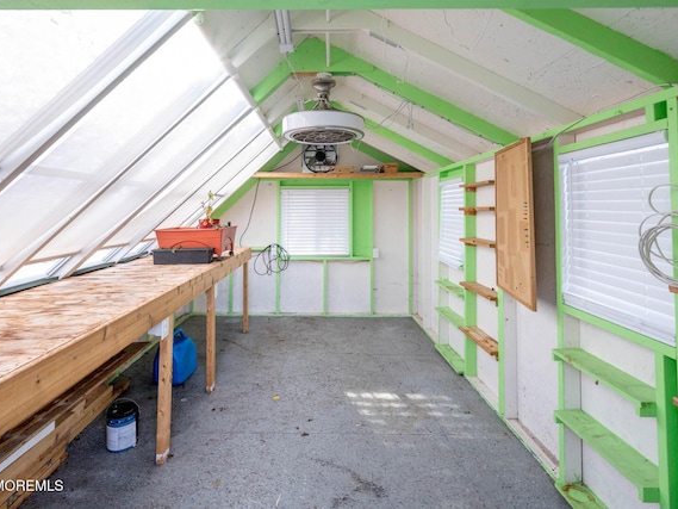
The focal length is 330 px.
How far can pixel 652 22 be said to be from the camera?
44.9 inches

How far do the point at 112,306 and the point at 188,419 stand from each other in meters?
1.25

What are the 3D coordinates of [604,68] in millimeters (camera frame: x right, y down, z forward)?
(1070, -751, 1391)

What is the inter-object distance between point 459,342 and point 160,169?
3.09 m

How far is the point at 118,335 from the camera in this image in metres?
1.33

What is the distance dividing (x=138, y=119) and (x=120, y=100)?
174 mm

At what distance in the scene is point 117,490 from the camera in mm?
1692

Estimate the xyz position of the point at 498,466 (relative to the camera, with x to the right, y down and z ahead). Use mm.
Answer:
(923, 1233, 1976)

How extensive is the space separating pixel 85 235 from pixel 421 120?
278 centimetres

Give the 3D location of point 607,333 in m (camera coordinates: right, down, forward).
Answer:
(1.28, 0.38, 1.65)

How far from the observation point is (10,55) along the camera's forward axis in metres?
0.91

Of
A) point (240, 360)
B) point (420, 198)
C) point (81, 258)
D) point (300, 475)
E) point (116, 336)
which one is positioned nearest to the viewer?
point (116, 336)

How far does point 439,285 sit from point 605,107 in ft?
7.90

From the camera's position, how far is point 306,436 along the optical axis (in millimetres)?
2200

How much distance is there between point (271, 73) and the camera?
7.38 ft

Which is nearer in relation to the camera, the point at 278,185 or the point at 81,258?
the point at 81,258

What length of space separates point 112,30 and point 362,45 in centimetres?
160

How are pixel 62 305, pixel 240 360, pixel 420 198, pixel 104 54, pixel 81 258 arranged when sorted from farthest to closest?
pixel 420 198 → pixel 240 360 → pixel 81 258 → pixel 62 305 → pixel 104 54

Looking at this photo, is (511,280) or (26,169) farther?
(511,280)

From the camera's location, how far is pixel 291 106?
135 inches

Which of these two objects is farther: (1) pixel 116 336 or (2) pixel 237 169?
(2) pixel 237 169

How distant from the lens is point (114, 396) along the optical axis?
249 centimetres

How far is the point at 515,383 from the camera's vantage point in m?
2.42
